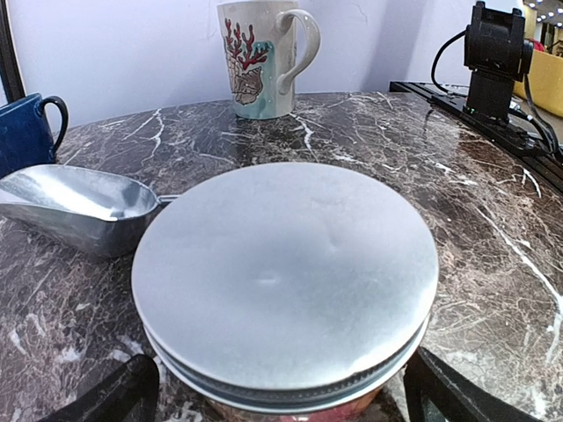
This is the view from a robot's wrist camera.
[request] Please estimate how far the metal scoop lies ahead of the gripper tips along its pointing axis. Use a full sentence.
[reply] The forward distance from the fingertips along the gripper's axis to the metal scoop is 53 millimeters.
[request] Say the move that gets the fingers lined up with the silvery round dish near 286,276. Use a full sentence.
[reply] For the TCP to aim directly at the silvery round dish near 286,276, the required in-plane correction is 0 millimeters to the right and 46 millimeters up.
[request] how do i move the hand so it points straight at the metal scoop, left/right and up/down
Use a full sentence.
[reply] Along its own axes, the gripper should go toward the metal scoop by 95 millimeters to the left and 34 millimeters up.
